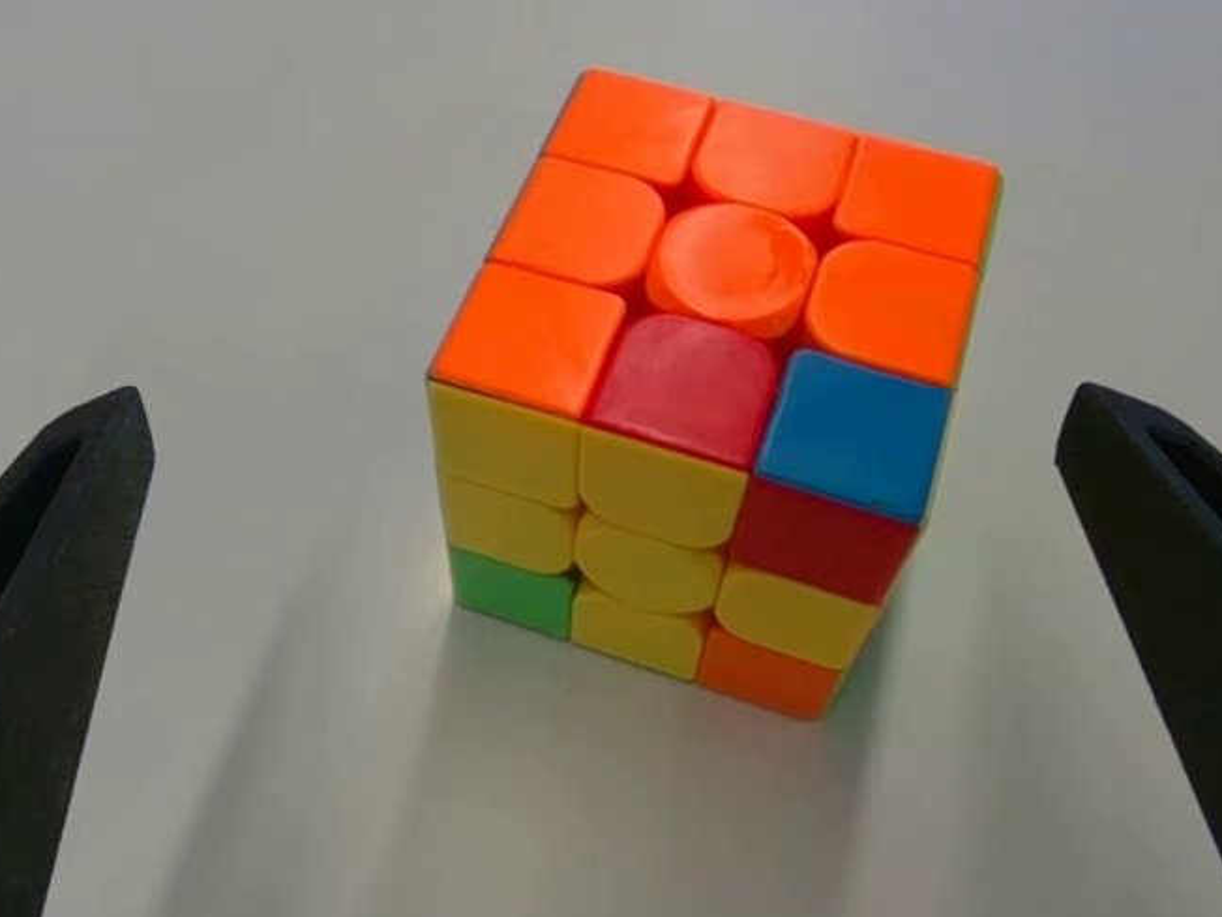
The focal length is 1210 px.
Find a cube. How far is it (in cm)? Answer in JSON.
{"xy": [707, 338], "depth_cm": 13.4}
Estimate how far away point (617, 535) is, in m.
0.15
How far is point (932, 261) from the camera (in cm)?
13.8
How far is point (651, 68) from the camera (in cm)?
25.4
